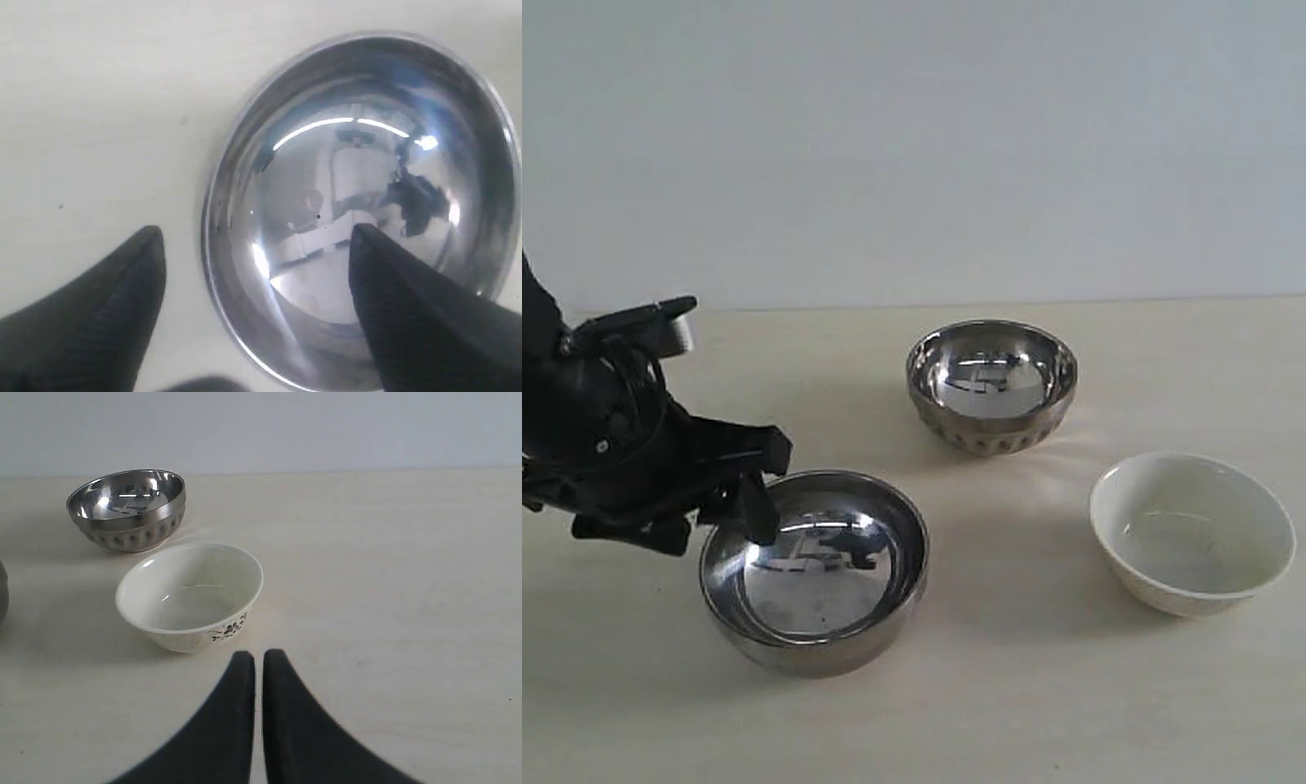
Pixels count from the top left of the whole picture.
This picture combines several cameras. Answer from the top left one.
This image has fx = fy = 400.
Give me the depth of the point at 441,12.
around 23 centimeters
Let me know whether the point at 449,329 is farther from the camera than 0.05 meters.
yes
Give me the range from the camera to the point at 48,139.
around 17 centimeters
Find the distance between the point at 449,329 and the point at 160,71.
around 16 centimeters
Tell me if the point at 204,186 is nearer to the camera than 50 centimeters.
yes
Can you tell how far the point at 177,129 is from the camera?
around 19 centimeters
